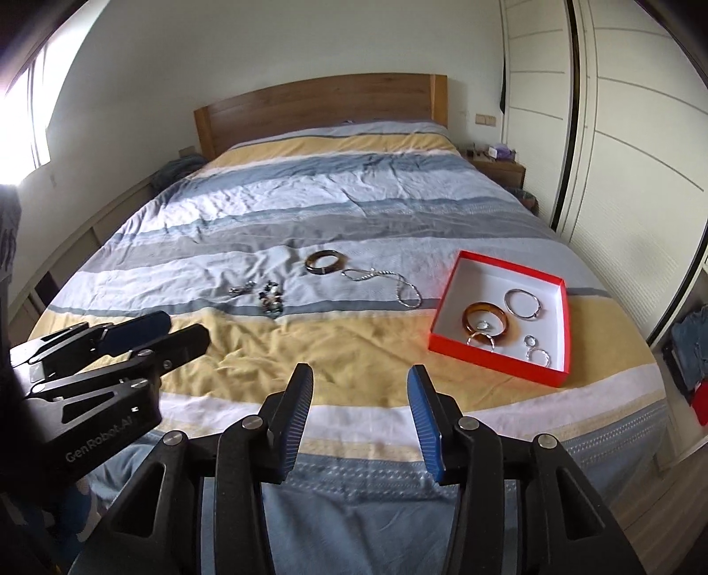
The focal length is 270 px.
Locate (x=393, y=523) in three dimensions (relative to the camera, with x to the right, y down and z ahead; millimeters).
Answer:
(33, 221, 202)

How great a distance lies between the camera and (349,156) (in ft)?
3.930

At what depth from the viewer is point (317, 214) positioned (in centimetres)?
70.3

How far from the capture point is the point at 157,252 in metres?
0.650

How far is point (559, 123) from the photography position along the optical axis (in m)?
0.966

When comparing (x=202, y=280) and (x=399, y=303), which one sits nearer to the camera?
(x=399, y=303)

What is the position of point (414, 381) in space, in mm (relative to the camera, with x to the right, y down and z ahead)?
(23, 34, 111)

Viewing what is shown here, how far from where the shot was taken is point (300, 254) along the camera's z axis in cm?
55.7

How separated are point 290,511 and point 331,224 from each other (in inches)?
23.21

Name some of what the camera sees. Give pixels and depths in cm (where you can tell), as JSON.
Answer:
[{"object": "amber bangle", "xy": [485, 321]}, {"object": "silver bangle", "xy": [525, 303]}, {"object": "silver chain necklace", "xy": [399, 279]}, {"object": "shallow red box", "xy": [500, 361], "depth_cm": 30.9}, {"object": "dark brown bangle", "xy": [326, 262]}]

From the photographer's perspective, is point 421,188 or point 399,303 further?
point 421,188

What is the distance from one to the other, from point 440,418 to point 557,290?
0.457 meters

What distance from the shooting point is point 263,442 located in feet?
0.227

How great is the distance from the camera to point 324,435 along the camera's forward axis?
27.4cm

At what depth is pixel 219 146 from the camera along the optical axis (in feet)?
5.367

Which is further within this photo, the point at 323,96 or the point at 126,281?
the point at 323,96

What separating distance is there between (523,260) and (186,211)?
1.147 m

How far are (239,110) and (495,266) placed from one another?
2011 mm
